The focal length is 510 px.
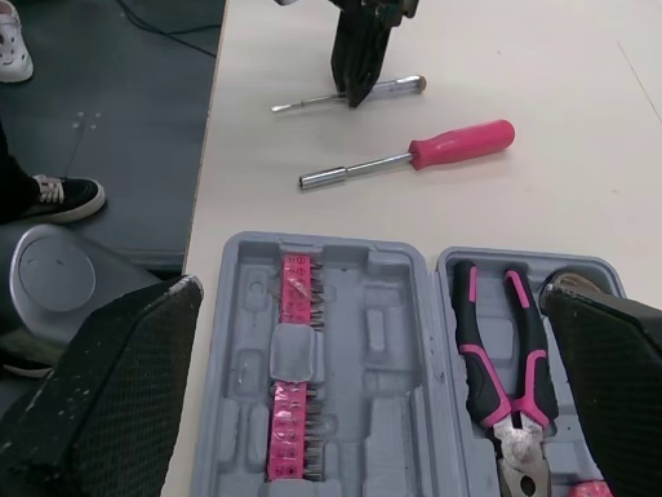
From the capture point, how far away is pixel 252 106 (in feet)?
1.332

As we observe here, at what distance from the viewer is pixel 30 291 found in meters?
0.346

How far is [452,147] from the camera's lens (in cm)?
37.6

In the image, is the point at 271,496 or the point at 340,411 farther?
the point at 340,411

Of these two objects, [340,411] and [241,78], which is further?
[241,78]

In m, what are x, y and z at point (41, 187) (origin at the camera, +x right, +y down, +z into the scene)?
(-0.625, -0.130, 1.092)

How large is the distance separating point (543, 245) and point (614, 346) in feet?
0.977

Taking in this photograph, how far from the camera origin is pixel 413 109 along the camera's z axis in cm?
42.0

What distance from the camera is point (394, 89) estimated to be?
16.97 inches

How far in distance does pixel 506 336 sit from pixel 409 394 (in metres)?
0.072

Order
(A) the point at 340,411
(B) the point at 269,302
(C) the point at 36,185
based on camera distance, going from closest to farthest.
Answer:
(A) the point at 340,411, (B) the point at 269,302, (C) the point at 36,185

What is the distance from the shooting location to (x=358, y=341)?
11.19 inches

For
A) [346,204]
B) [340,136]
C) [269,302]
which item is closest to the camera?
[269,302]

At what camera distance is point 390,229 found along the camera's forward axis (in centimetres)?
34.5

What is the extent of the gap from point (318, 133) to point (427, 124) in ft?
0.299

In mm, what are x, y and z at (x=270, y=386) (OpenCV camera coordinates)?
(-32, 72, 261)

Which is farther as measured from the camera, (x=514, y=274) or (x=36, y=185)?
(x=36, y=185)

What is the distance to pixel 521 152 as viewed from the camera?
40.4 centimetres

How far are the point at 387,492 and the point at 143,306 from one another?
197mm

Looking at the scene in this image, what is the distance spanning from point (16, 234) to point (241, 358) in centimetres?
21.0

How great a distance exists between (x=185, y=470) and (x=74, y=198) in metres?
1.045

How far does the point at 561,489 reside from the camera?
9.85 inches

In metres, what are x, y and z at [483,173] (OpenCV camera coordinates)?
(0.116, -0.057, 0.385)
